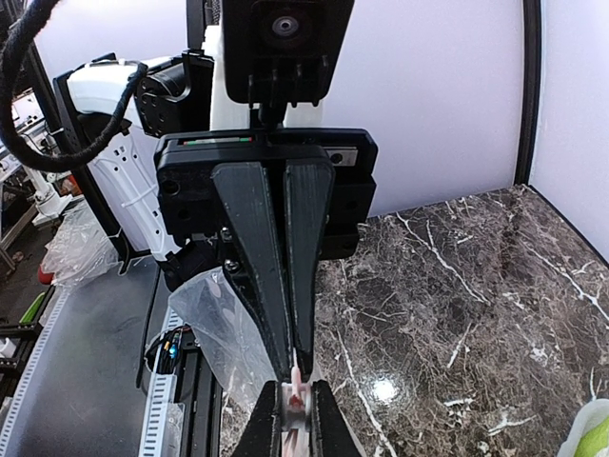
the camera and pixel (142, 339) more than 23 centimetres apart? yep
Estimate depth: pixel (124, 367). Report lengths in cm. Close to 49 centimetres.
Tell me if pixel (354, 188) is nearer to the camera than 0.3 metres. yep
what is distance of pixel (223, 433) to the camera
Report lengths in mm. Its depth is about 373 millimetres.
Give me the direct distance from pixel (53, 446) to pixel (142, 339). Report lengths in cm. Roughly 27 centimetres.
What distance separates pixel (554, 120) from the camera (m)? It's 0.52 metres away.
